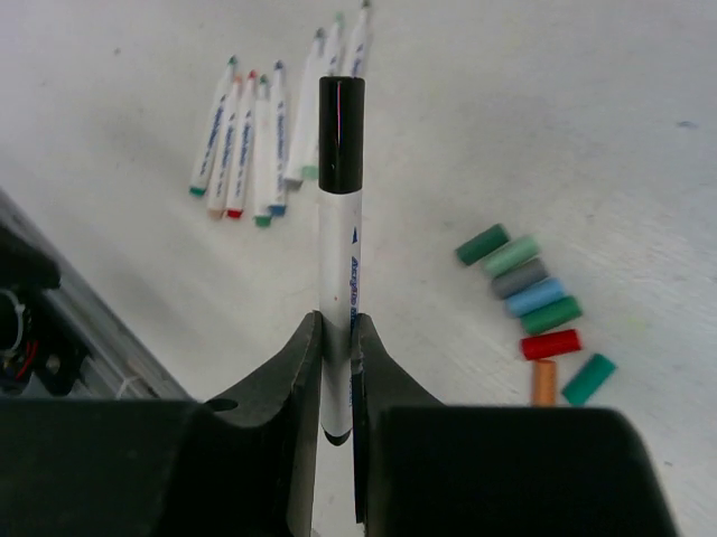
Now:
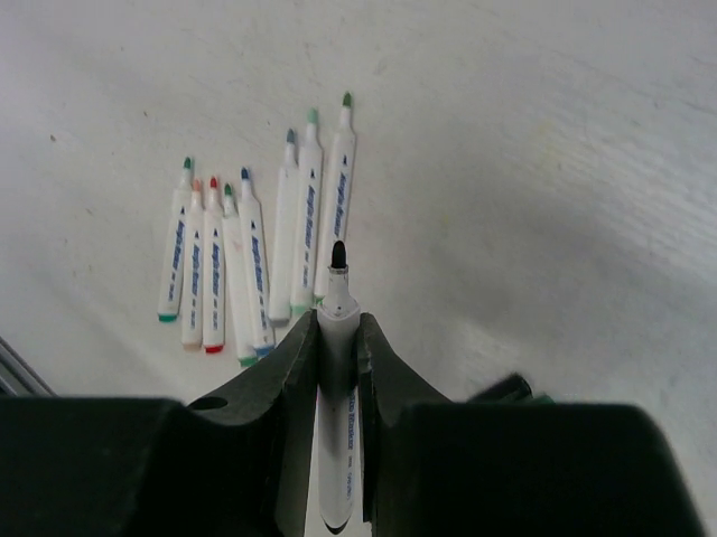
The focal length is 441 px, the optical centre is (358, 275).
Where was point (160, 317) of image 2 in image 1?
[191, 189]
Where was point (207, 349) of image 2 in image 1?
[228, 213]
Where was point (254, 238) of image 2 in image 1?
[280, 116]
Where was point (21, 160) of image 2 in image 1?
[87, 70]
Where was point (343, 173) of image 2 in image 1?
[358, 58]
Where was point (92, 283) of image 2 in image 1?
[133, 171]
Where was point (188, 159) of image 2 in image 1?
[233, 56]
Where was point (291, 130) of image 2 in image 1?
[319, 29]
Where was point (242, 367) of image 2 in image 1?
[256, 226]
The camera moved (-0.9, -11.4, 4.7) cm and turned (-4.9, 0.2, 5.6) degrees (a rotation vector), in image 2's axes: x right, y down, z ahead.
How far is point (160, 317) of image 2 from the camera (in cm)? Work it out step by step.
In image 1: (191, 189)
Lens distortion: small
Corrected for the turn = (191, 189) rotated by (4.9, -0.2, -5.6) degrees = (176, 166)
Parallax in y = 166 - 317 = -151 px
Pixels from centre = 166 - 275 = -109 px
Depth = (focal length * move down - pixels from centre * move ahead) / parallax = (441 * (-11.4) - (-109) * 4.7) / (-151) = (-5027.4 - (-512.3)) / (-151) = -4515.1 / (-151) = 29.9 cm
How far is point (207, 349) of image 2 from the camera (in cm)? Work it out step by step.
In image 1: (228, 213)
Lens distortion: small
Corrected for the turn = (228, 213) rotated by (4.9, -0.2, -5.6) degrees = (217, 187)
Parallax in y = 187 - 349 = -162 px
Pixels from centre = 187 - 275 = -88 px
Depth = (focal length * move down - pixels from centre * move ahead) / parallax = (441 * (-11.4) - (-88) * 4.7) / (-162) = (-5027.4 - (-413.6)) / (-162) = -4613.8 / (-162) = 28.5 cm
